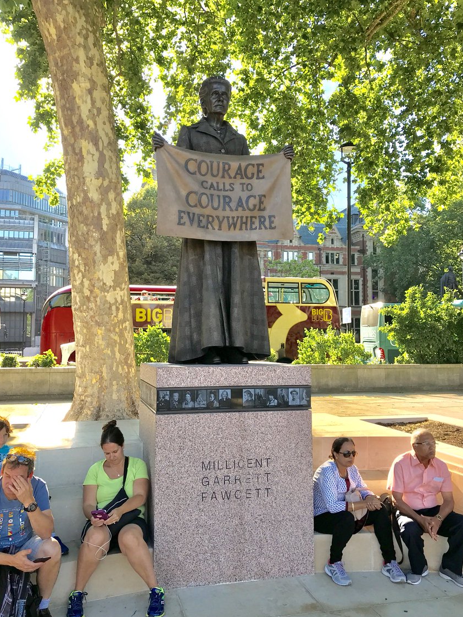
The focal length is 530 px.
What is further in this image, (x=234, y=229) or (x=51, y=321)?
(x=51, y=321)

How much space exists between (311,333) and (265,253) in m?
39.7

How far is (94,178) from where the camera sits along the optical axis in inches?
296

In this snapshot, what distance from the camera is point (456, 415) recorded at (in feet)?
31.2

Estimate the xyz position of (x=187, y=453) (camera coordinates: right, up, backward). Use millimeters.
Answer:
(-302, -998, -3671)

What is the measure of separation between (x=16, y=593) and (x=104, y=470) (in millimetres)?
926

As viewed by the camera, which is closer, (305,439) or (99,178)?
(305,439)

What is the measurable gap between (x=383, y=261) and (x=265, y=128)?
3712 centimetres

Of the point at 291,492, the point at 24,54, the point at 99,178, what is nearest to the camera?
the point at 291,492

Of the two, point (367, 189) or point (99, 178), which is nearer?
point (99, 178)

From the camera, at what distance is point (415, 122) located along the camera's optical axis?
12.1 metres

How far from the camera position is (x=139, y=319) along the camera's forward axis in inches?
715

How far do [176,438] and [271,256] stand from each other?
52.1 m

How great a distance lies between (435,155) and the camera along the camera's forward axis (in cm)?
1267

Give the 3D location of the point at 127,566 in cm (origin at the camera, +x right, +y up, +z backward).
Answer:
(-69, -171, -355)

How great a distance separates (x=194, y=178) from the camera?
14.0 ft

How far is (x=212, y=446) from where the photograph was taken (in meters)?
3.72

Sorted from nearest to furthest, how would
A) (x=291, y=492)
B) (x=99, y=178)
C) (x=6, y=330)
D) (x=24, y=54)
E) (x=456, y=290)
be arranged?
(x=291, y=492)
(x=99, y=178)
(x=24, y=54)
(x=456, y=290)
(x=6, y=330)

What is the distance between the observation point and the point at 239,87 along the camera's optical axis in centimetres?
1331

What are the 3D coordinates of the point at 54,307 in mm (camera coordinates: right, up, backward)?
(-6194, 50, -18625)

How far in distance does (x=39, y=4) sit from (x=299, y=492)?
7416 millimetres

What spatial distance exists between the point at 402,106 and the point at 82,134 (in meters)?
8.42

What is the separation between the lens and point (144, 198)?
1605 inches
